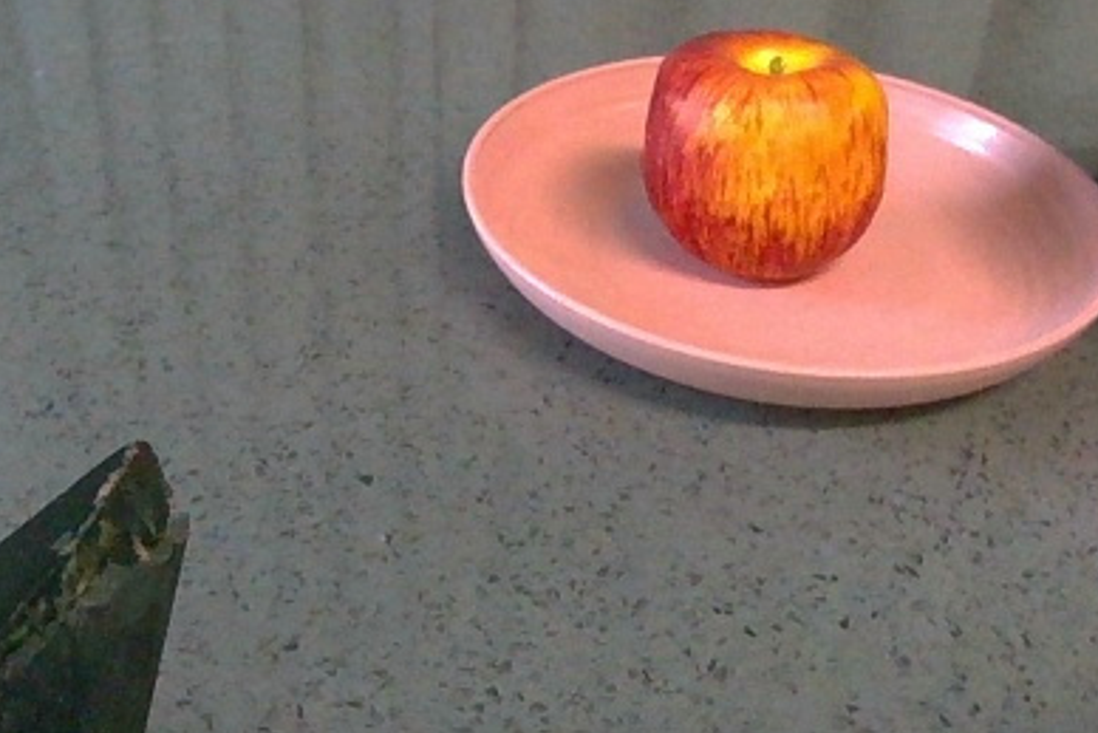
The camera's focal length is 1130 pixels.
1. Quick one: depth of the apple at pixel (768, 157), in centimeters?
roughly 29.9 cm
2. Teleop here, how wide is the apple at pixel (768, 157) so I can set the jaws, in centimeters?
roughly 6.6 cm
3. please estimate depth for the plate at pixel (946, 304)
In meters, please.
roughly 0.329 m
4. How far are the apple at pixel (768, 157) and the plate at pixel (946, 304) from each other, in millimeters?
roughly 78 mm
